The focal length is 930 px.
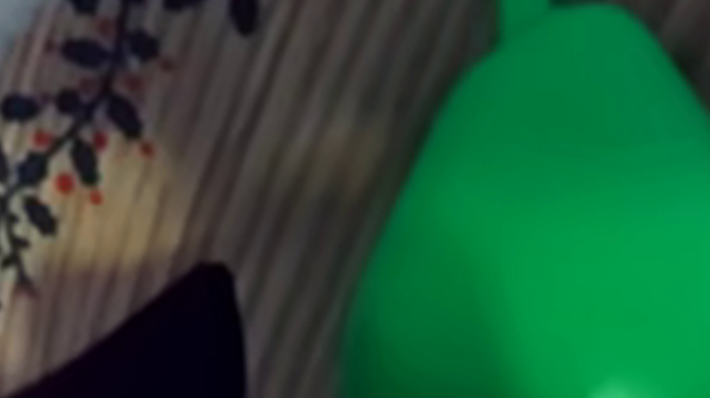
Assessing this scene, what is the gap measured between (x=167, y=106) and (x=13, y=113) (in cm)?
3.0

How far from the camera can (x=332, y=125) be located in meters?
0.158

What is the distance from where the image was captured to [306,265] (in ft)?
0.542

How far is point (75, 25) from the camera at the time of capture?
0.509 ft

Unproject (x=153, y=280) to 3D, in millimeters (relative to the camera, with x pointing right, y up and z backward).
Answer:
(-37, -15, -167)

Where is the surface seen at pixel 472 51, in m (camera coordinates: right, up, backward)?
(0.020, 0.025, -0.152)

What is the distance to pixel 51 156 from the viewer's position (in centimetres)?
16.1

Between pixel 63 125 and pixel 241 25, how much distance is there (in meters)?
0.038

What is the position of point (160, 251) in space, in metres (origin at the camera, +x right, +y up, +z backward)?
(-0.035, -0.010, -0.165)

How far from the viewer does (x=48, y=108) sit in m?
0.159

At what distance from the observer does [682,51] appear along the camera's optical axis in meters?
0.149

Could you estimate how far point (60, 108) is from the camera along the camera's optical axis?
159 millimetres

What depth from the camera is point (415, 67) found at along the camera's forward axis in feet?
0.506

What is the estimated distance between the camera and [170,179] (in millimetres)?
162
